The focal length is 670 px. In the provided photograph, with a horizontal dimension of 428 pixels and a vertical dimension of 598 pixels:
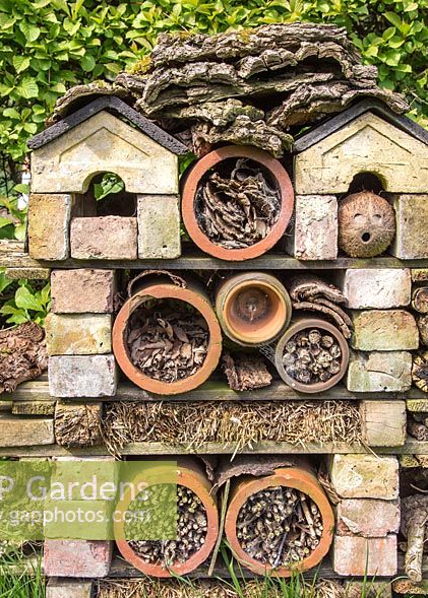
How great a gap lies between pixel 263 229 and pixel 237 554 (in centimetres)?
130

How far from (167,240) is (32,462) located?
1141 millimetres

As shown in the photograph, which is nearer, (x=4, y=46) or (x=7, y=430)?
(x=7, y=430)

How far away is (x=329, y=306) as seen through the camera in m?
2.51

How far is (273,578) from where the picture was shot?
106 inches

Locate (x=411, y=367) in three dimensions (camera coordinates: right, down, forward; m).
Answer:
(0.76, 0.26, 2.56)

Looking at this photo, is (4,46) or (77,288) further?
(4,46)

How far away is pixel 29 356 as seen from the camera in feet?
8.98

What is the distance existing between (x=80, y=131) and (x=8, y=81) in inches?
50.6

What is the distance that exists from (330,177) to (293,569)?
154 cm

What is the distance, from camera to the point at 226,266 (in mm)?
2490

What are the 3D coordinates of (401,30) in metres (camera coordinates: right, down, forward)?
(0.97, -1.40, 3.48)

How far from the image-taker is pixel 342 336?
2.50 metres

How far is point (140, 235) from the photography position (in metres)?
2.43

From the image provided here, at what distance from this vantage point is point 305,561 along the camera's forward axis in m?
2.66

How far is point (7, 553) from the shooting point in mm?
2798

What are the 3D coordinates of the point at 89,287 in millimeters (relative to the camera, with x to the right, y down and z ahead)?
(-457, -41, 2468)

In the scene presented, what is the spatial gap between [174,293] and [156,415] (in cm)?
50

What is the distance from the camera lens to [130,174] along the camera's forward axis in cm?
242

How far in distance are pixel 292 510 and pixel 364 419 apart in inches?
18.9
